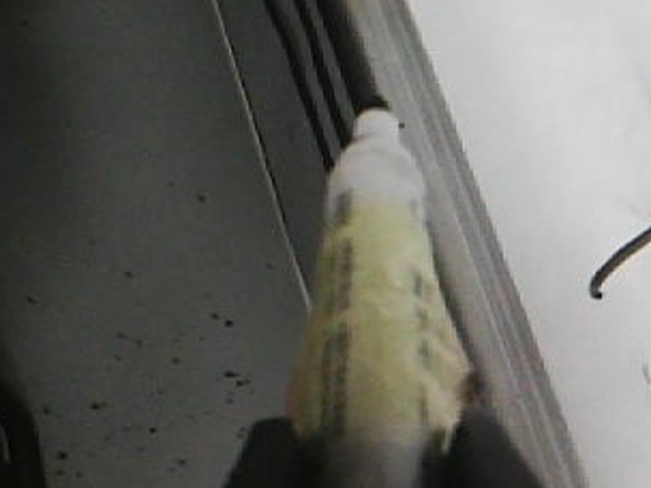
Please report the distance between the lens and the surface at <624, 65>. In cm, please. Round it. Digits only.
26
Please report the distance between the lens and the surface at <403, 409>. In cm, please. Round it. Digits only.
11
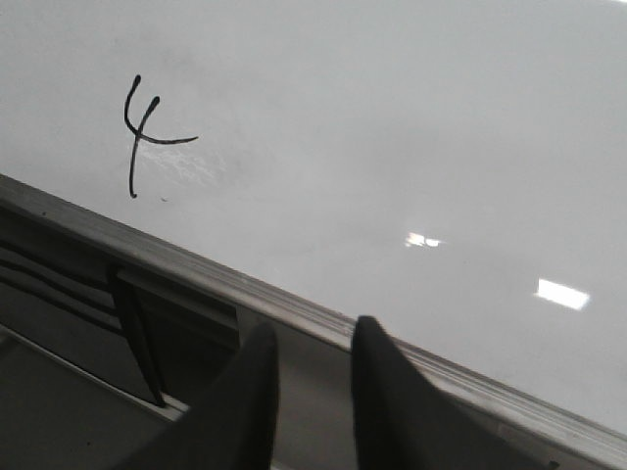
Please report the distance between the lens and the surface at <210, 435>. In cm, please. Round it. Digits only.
7
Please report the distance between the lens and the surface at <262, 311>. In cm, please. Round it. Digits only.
31
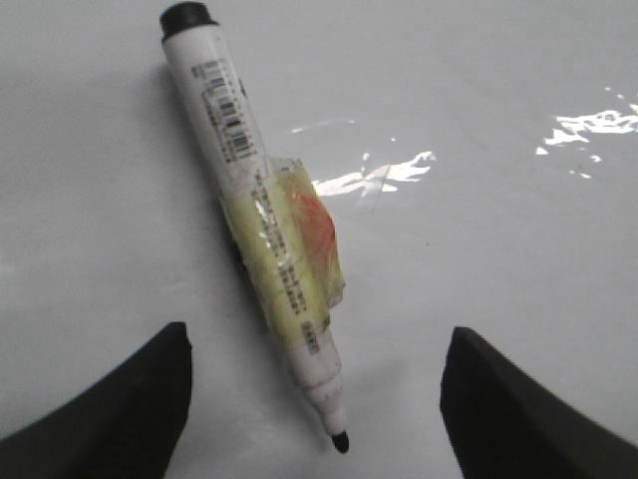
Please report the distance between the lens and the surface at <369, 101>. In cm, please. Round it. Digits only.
16
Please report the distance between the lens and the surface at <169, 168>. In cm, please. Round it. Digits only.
15
